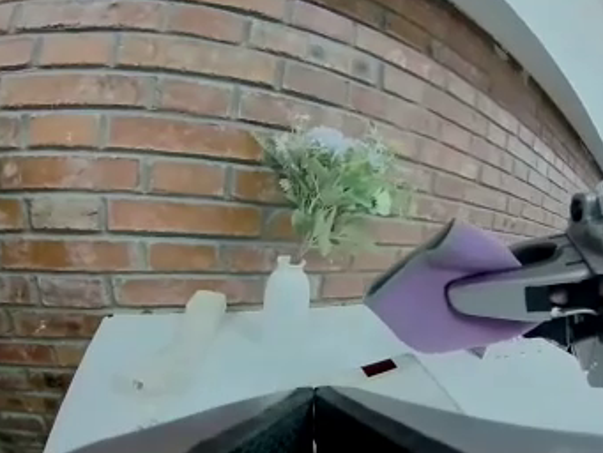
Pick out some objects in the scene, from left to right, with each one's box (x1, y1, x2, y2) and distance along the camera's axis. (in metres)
green flower bouquet: [258, 122, 408, 260]; 0.328 m
white vase: [263, 255, 311, 336]; 0.339 m

